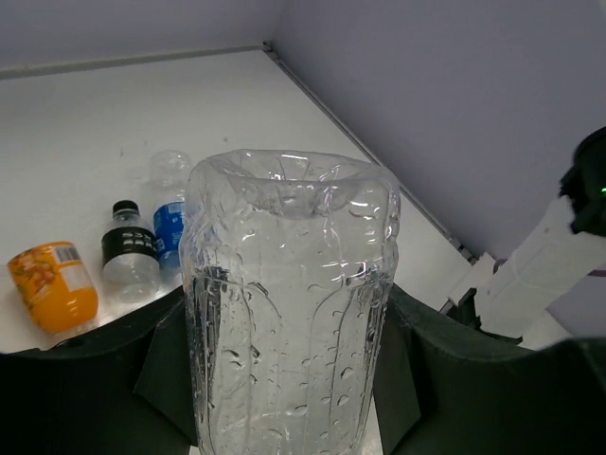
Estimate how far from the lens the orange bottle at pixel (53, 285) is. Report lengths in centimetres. 37.0 centimetres or so.
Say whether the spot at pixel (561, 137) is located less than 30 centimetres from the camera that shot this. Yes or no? no
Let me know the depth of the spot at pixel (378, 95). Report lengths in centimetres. 80.4 centimetres or so.
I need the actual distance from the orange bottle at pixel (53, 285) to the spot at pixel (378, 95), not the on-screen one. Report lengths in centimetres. Looks like 69.5 centimetres.
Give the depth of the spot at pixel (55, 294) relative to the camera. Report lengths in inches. Close to 14.5 inches.
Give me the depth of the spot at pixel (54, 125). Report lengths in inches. That's 21.5 inches.
